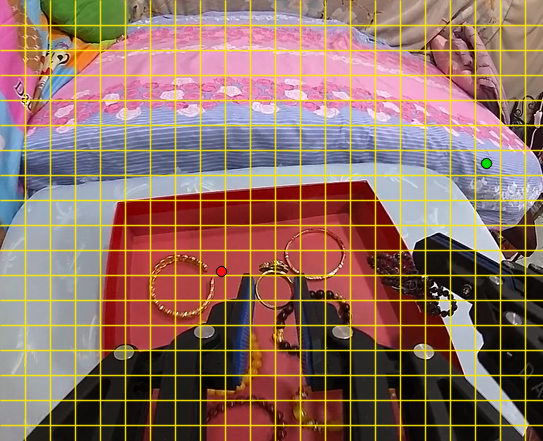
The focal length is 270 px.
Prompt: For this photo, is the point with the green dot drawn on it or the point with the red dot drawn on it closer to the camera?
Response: the point with the red dot drawn on it

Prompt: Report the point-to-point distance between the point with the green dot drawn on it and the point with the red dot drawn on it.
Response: 54.8 cm

